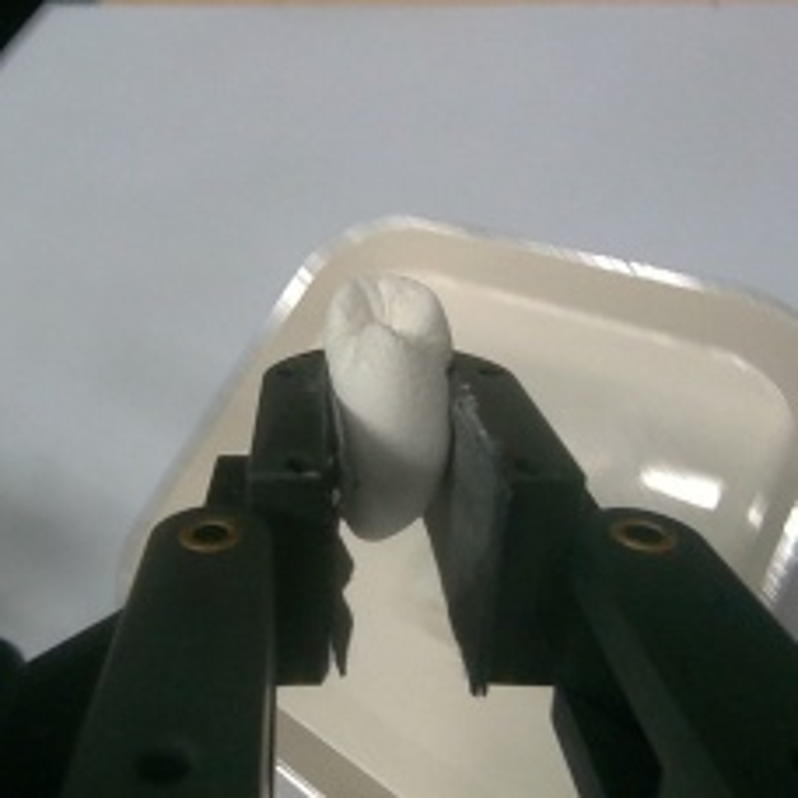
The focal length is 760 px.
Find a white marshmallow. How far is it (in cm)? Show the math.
Position in the image: (386, 337)
Edges: (341, 407), (446, 407)
Size in pixels = 446 - 341 = 105 px
Actual size ≈ 1.3 cm
Distance = focal length · actual size / size in pixels = 760 · 1.3 / 105 = 9.4 cm
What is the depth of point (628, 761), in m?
0.063
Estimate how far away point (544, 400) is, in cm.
20.8
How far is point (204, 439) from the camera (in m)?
0.232
